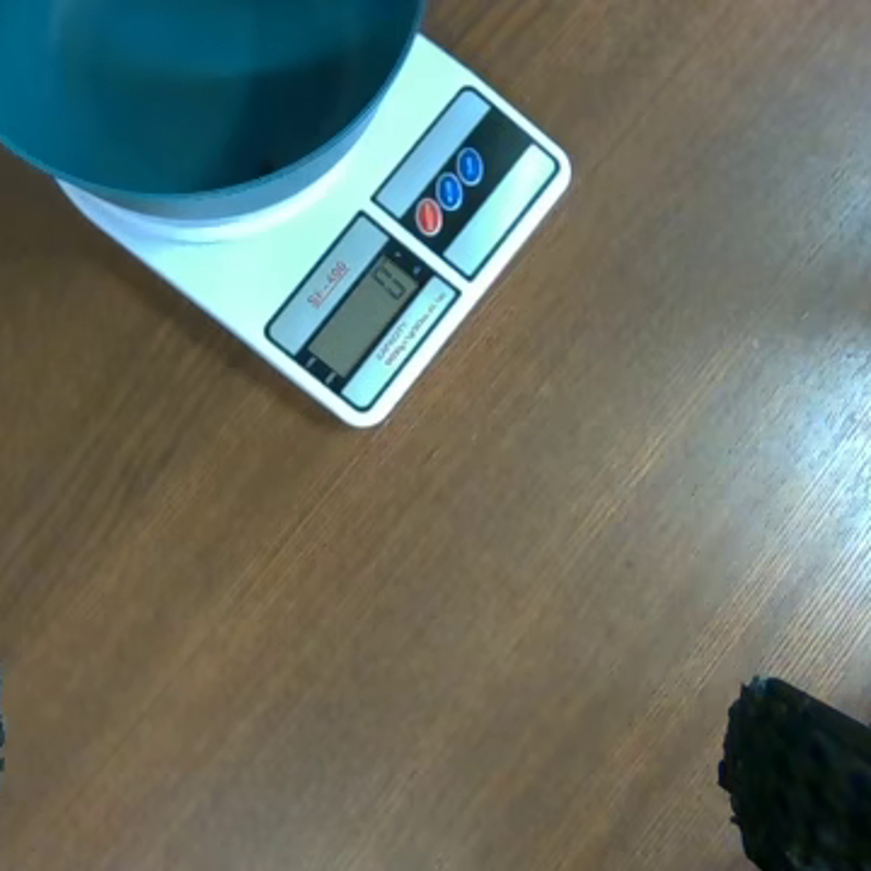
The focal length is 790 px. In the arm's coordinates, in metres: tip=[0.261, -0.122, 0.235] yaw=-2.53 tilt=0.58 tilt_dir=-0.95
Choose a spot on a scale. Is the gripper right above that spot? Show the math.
Scale: at (339, 277)
Spot straight below the gripper: (376, 583)
Offset right in the picture ≈ -0.016 m
Offset up in the picture ≈ 0.129 m
Picture right, in the arm's axes = (cos(yaw), sin(yaw)) = (cos(-2.53), sin(-2.53)) = (-0.819, -0.574)
Picture up, in the arm's axes = (-sin(yaw), cos(yaw)) = (0.574, -0.819)
Move = offset right × picture right + offset up × picture up = -0.016 × (-0.819, -0.574) + 0.129 × (0.574, -0.819) = (0.087, -0.096) m
Target = tip + move = (0.261, -0.122) + (0.087, -0.096) = (0.348, -0.218) m
Distance to move = √(0.087² + (-0.096)²) = 0.130 m
Lined up (within 0.02 m)? 0.130 ≥ 0.02, so no
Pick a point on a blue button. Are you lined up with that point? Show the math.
Blue button: at (468, 160)
Spot straight below the gripper: (376, 583)
Offset right in the picture ≈ 0.038 m
Offset up in the picture ≈ 0.181 m
Picture right, in the arm's axes = (cos(yaw), sin(yaw)) = (cos(-2.53), sin(-2.53)) = (-0.819, -0.574)
Picture up, in the arm's axes = (-sin(yaw), cos(yaw)) = (0.574, -0.819)
Move = offset right × picture right + offset up × picture up = 0.038 × (-0.819, -0.574) + 0.181 × (0.574, -0.819) = (0.073, -0.170) m
Target = tip + move = (0.261, -0.122) + (0.073, -0.170) = (0.334, -0.292) m
Distance to move = √(0.073² + (-0.170)²) = 0.185 m
Lined up (within 0.02 m)? 0.185 ≥ 0.02, so no
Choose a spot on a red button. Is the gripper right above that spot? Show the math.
Red button: at (431, 218)
Spot straight below the gripper: (376, 583)
Offset right in the picture ≈ 0.022 m
Offset up in the picture ≈ 0.155 m
Picture right, in the arm's axes = (cos(yaw), sin(yaw)) = (cos(-2.53), sin(-2.53)) = (-0.819, -0.574)
Picture up, in the arm's axes = (-sin(yaw), cos(yaw)) = (0.574, -0.819)
Move = offset right × picture right + offset up × picture up = 0.022 × (-0.819, -0.574) + 0.155 × (0.574, -0.819) = (0.071, -0.140) m
Target = tip + move = (0.261, -0.122) + (0.071, -0.140) = (0.332, -0.262) m
Distance to move = √(0.071² + (-0.140)²) = 0.157 m
Lined up (within 0.02 m)? 0.157 ≥ 0.02, so no
